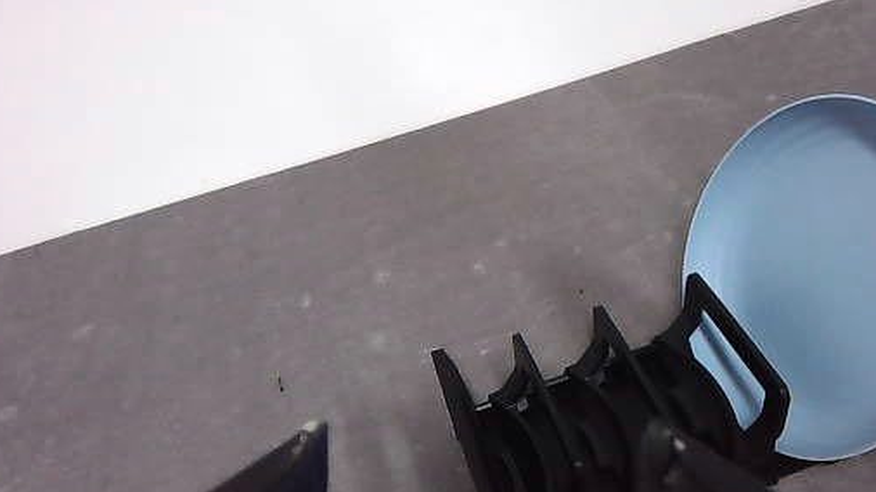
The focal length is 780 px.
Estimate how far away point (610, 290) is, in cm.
61.1
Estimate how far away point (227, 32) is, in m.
0.695
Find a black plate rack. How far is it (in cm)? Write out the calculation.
Pixel: (527, 479)
Edge pixels: (470, 468), (772, 368)
Size in pixels = √((772 - 470)² + (468 - 368)²) = 318 px
True size ≈ 17.7 cm
Distance from the camera = focal length · true size / size in pixels = 780 · 17.7 / 318 = 43.4 cm
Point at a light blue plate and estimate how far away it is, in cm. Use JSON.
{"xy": [833, 231], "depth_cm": 45.8}
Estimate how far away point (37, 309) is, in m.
0.693
